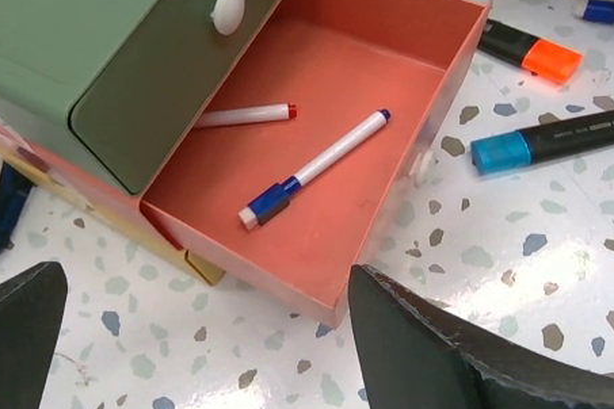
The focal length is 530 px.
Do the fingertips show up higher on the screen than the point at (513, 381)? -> Yes
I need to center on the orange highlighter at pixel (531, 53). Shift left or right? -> Right
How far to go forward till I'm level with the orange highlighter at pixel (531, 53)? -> 257 mm
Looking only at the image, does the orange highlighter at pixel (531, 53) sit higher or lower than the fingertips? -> Higher
